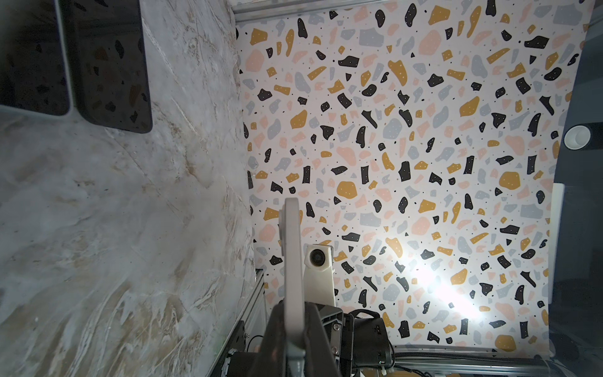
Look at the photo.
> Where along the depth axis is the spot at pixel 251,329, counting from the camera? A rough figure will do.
Close to 58 cm.
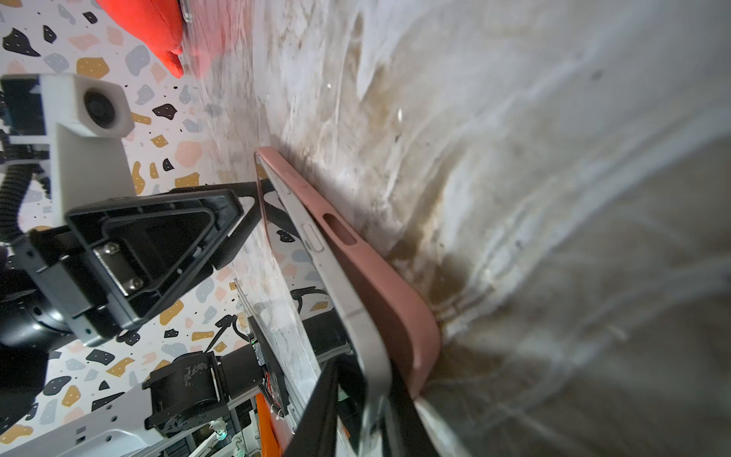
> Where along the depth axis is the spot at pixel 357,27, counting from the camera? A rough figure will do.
Close to 8 cm.
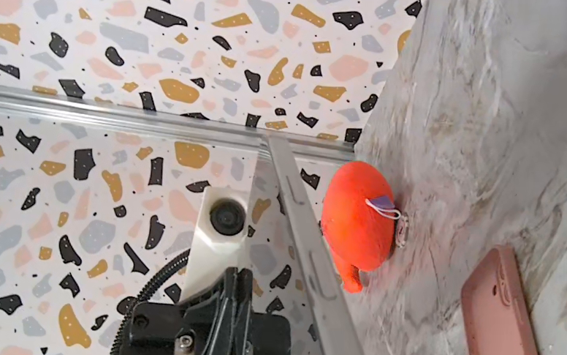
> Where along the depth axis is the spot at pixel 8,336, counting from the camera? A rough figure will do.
Close to 80 cm.
